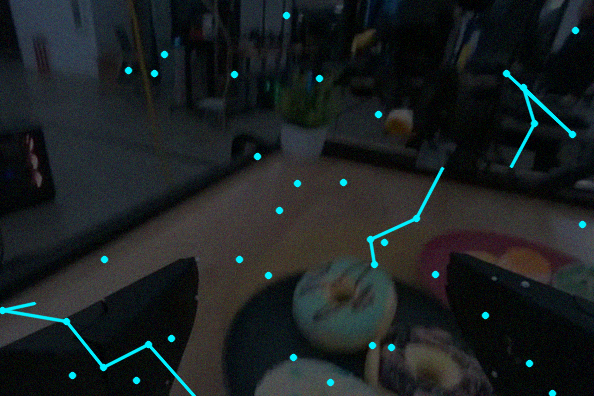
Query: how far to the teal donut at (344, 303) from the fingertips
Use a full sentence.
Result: Measured at the fingertips, my distance to the teal donut at (344, 303) is 178mm.
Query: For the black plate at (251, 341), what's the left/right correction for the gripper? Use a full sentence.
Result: The side offset from the fingertips to the black plate at (251, 341) works out to 37mm left.
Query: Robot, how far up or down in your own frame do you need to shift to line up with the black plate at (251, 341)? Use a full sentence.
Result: Measured in the wrist cam image, the black plate at (251, 341)'s vertical distance from the end effector's aim line is 133mm down.
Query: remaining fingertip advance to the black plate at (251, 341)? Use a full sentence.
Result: Counting only the direction the gripper points, the black plate at (251, 341) is ahead of the jaw tips by 117mm.
